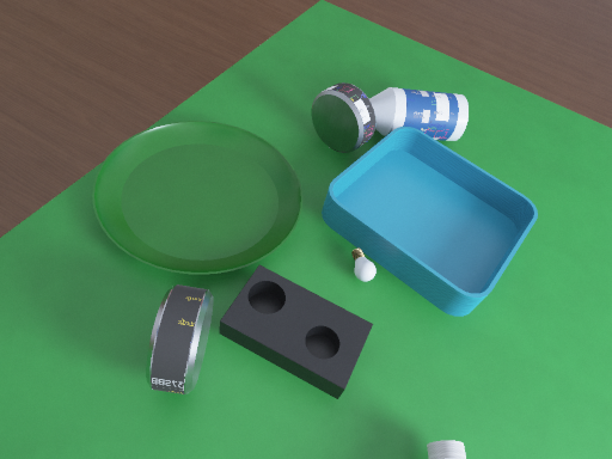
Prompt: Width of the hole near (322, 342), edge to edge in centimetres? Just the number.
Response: 3.2

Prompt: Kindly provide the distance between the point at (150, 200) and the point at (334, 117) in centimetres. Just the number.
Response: 24.7

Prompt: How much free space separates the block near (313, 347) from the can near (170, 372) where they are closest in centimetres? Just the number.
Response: 0.8

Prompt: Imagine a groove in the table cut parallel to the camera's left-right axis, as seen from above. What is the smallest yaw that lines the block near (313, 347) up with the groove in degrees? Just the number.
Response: 26

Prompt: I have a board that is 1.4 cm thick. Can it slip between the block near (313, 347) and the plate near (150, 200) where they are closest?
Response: nope

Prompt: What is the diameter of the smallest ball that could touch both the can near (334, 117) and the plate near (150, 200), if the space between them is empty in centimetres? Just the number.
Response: 7.1

